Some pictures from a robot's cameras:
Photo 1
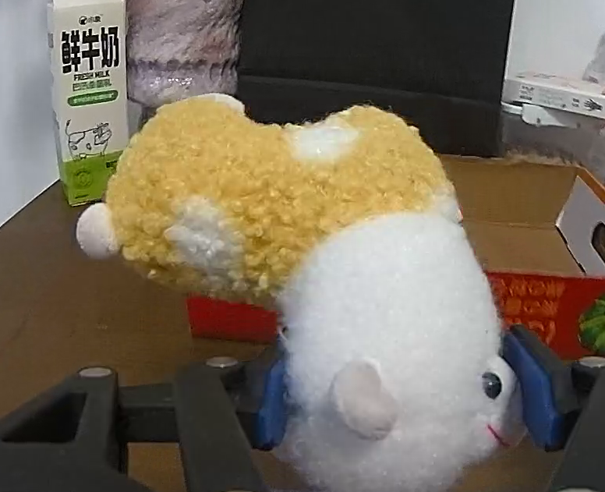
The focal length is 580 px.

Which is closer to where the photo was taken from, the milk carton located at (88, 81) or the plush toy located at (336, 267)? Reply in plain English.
The plush toy is closer.

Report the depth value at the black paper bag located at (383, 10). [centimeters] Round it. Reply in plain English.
Estimated at 49 cm.

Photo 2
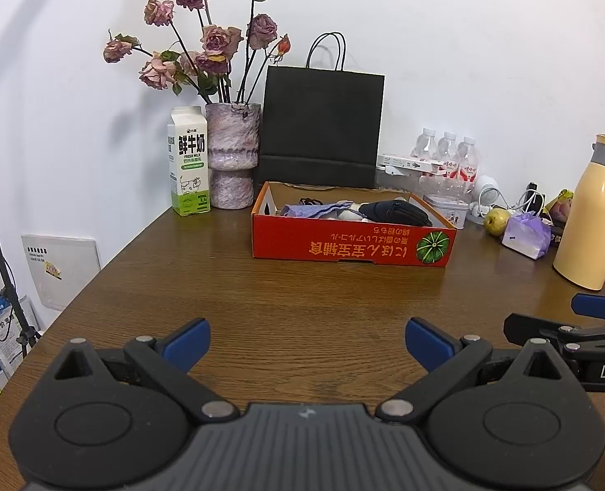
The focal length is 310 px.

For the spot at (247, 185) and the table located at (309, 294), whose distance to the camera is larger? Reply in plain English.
That's the spot at (247, 185).

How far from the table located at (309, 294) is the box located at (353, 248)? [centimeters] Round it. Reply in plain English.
I get 11 cm.

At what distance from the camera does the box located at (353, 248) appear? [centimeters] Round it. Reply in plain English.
Its depth is about 46 cm.

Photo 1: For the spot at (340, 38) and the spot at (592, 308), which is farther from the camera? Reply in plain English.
Looks like the spot at (340, 38).

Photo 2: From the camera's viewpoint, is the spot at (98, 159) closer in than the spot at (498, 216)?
no

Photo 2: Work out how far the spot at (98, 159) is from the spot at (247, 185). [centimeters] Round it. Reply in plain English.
About 49 cm.

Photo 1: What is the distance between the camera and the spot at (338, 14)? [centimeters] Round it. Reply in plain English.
Its depth is about 50 cm.

